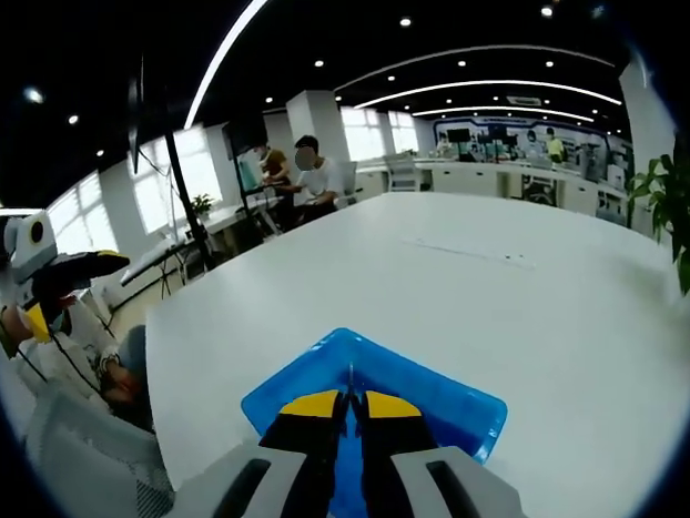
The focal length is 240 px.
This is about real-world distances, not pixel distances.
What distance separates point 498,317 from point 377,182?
308.0 centimetres

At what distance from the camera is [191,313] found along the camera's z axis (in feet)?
1.352

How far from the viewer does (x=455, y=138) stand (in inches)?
166.15

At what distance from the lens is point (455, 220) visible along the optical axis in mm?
606

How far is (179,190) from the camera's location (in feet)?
2.222

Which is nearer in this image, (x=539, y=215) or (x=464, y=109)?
(x=539, y=215)

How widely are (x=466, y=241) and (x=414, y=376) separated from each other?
0.398 meters

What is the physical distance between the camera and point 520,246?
39.6 cm

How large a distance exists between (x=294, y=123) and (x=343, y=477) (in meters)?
4.466

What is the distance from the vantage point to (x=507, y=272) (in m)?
0.329

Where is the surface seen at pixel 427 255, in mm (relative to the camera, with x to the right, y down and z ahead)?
(161, -8, 438)

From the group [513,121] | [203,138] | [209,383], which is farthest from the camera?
[513,121]

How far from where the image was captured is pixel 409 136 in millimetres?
6153

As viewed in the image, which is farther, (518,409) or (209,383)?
(209,383)

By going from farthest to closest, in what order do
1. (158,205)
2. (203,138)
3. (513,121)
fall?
1. (513,121)
2. (203,138)
3. (158,205)

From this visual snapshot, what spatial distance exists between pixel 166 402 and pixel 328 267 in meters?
0.382

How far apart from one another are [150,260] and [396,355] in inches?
30.47

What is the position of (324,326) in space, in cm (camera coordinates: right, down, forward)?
(-2.8, 9.1, 30.7)

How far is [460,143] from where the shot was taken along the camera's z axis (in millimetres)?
4278

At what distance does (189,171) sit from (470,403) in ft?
15.244

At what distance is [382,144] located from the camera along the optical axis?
5.809m

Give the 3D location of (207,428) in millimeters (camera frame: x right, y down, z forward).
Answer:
(-151, 178, 171)

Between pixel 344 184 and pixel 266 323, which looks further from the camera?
pixel 344 184
